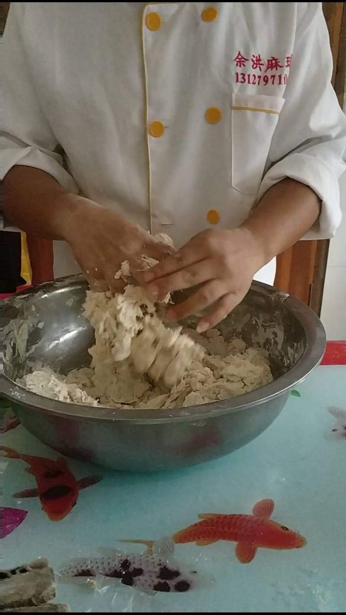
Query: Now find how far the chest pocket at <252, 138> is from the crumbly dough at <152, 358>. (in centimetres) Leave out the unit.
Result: 36.6
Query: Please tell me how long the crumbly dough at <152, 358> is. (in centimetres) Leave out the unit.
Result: 32.5
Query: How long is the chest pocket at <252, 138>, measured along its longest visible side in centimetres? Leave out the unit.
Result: 14.6
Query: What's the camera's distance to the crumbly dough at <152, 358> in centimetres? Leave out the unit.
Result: 111.3
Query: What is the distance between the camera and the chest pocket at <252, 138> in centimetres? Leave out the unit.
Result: 121.9
